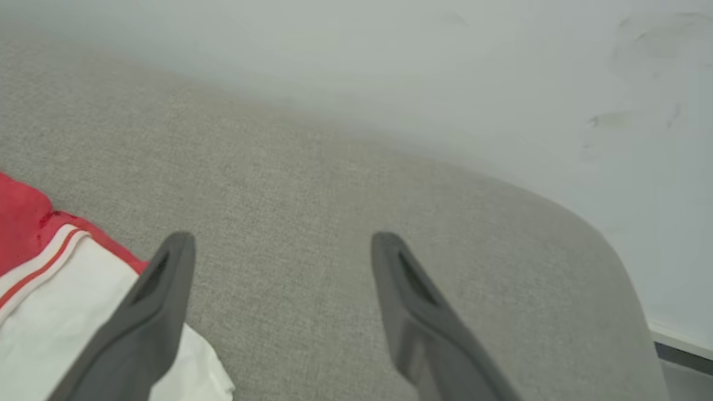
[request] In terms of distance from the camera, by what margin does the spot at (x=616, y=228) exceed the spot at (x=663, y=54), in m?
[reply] 0.158 m more distance.
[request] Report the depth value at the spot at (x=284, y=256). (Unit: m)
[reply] Depth: 0.285 m.
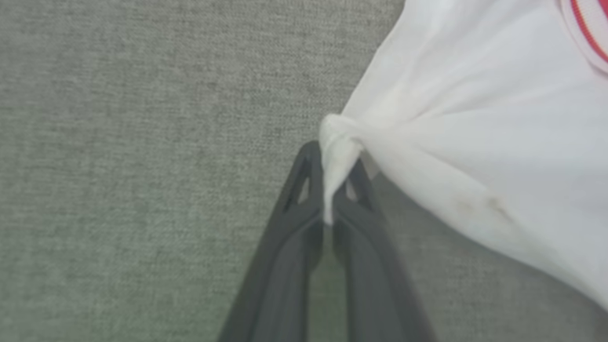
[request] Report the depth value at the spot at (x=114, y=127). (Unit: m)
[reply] Depth: 0.121 m.
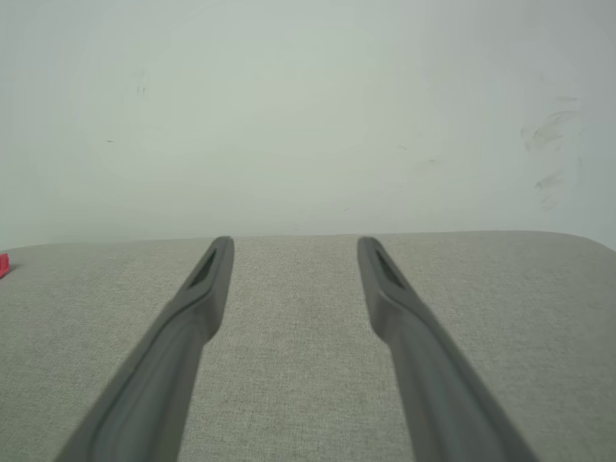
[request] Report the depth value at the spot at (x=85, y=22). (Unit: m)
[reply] Depth: 0.546 m.
